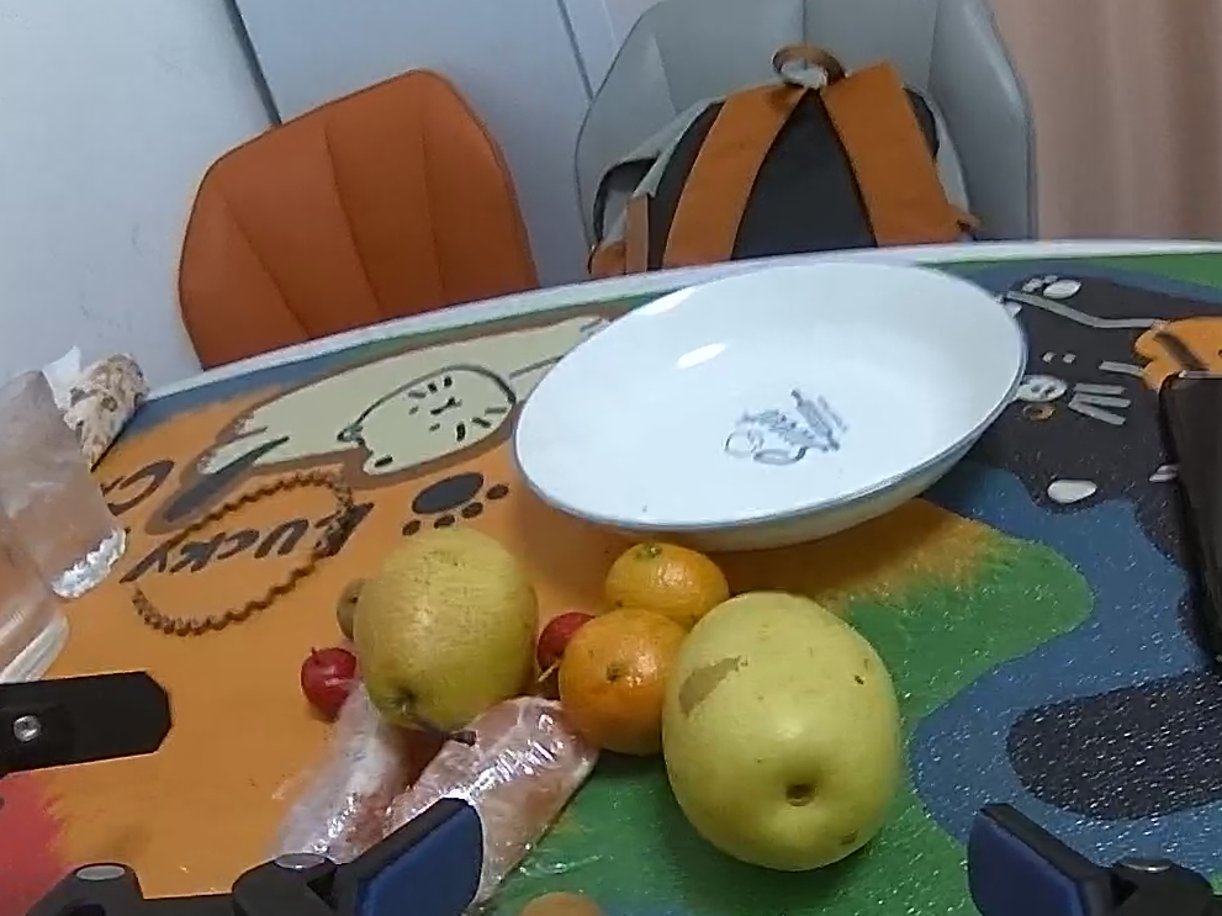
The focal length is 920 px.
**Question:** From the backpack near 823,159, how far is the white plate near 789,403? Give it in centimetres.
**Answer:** 45.7 centimetres

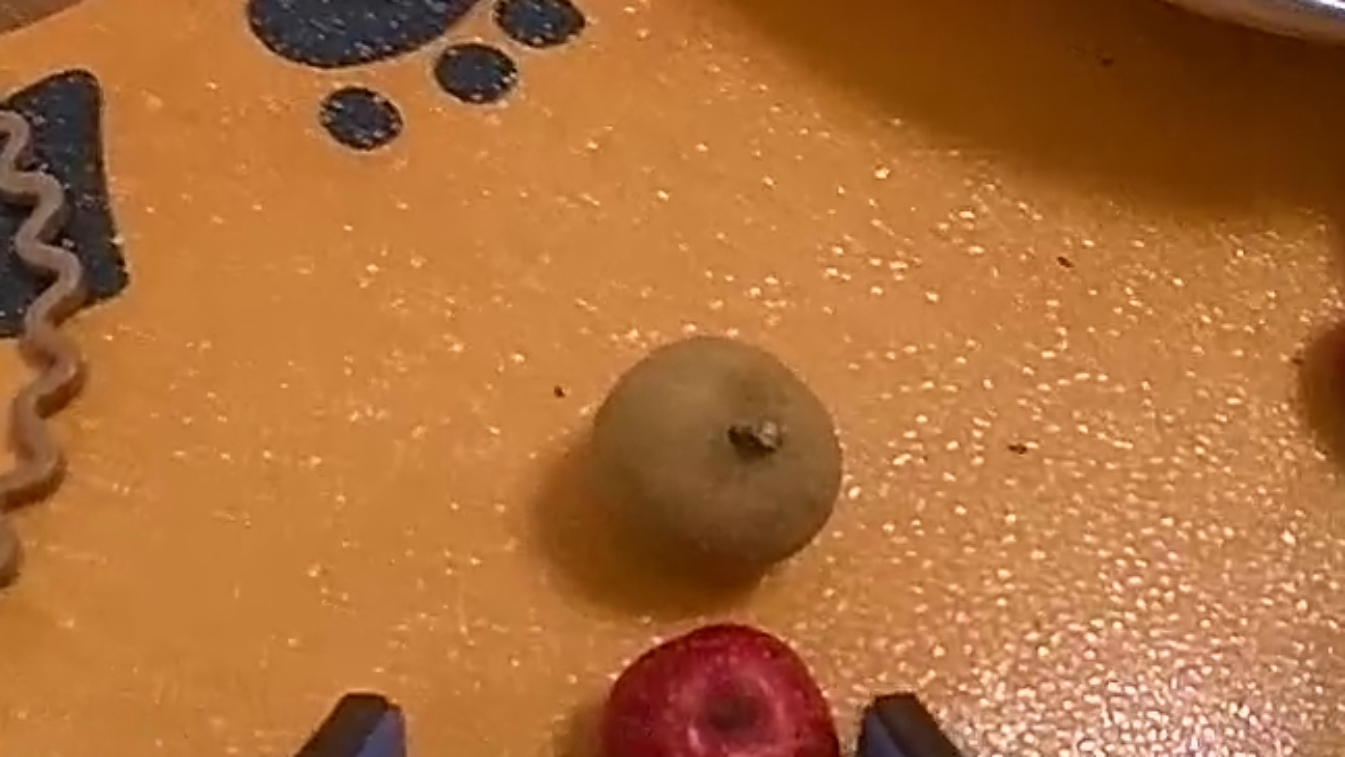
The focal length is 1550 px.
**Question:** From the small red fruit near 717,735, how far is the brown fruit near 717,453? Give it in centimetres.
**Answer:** 3.1 centimetres

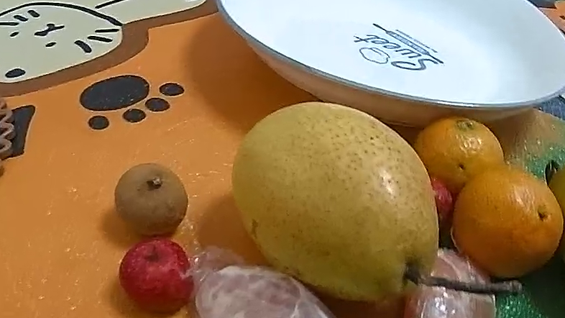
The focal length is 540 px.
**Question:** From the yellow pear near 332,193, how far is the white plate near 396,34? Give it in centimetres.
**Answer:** 20.9 centimetres

